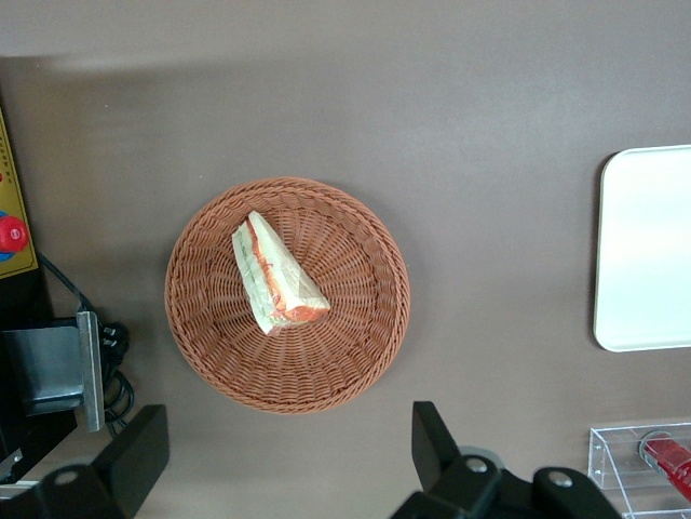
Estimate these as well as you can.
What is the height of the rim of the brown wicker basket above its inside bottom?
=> 0.043 m.
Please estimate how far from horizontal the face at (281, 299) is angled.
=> 38 deg.
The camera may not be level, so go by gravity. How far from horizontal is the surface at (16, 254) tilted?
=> 87 deg.
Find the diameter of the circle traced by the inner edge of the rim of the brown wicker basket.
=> 0.274 m.
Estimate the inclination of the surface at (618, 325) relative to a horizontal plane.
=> 0 deg.
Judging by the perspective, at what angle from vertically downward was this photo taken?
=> 11 deg.
